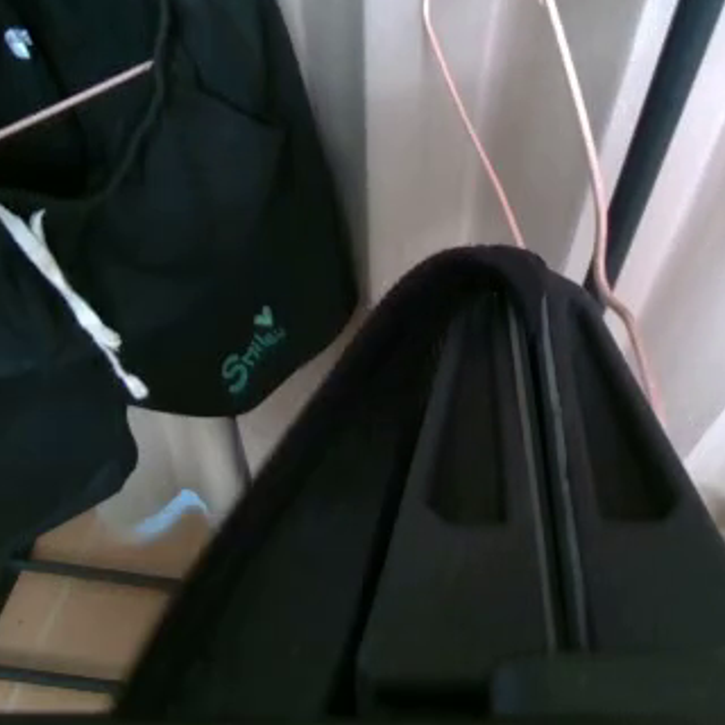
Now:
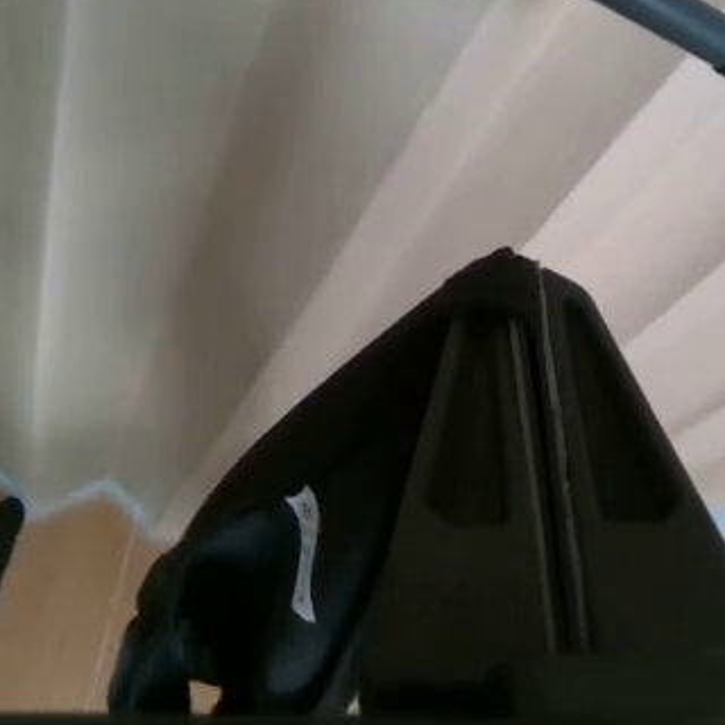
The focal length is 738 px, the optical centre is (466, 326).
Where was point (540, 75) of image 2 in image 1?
out of view
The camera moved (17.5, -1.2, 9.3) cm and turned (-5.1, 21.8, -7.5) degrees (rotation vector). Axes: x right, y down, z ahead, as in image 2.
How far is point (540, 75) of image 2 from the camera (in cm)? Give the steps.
Same point in image 1: out of view, so can't triangulate
Estimated depth: about 55.5 cm
